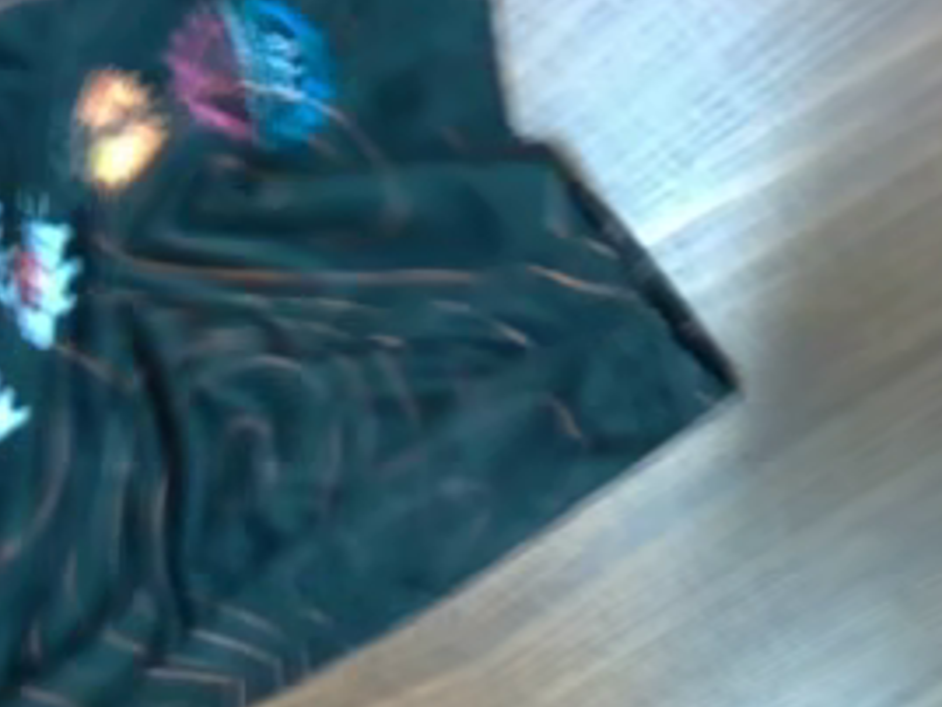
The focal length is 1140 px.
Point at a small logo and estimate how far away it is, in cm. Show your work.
Location: (250, 61)
Opposite edges: (169, 70), (330, 70)
Size in pixels = 330 - 169 = 161 px
Physical size ≈ 4.6 cm
Distance from the camera = focal length · physical size / size in pixels = 1140 · 4.6 / 161 = 32.6 cm
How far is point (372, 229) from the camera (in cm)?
32.3
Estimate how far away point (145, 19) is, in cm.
31.9
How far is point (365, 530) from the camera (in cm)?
35.2
